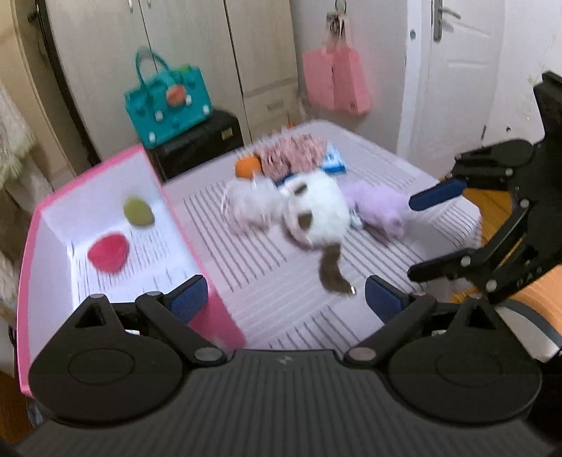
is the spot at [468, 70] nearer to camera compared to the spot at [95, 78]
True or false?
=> false
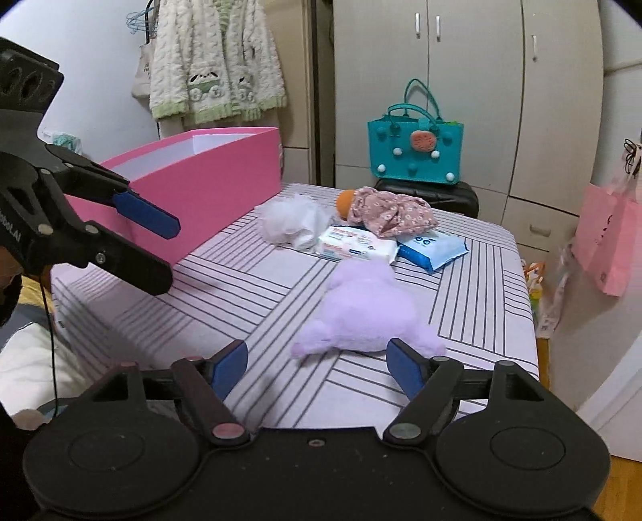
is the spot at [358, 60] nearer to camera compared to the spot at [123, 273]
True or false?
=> false
